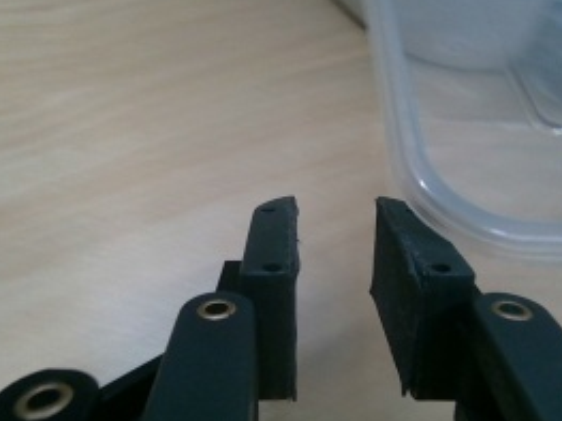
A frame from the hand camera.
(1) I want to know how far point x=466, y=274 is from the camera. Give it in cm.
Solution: Around 7.3cm
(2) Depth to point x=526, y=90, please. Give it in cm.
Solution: Around 19.3cm
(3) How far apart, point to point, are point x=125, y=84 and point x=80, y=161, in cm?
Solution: Around 4.2cm
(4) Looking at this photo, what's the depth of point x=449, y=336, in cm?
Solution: Around 7.5cm
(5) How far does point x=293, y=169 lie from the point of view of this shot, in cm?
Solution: Around 16.2cm
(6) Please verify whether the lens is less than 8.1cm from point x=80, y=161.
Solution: Nope
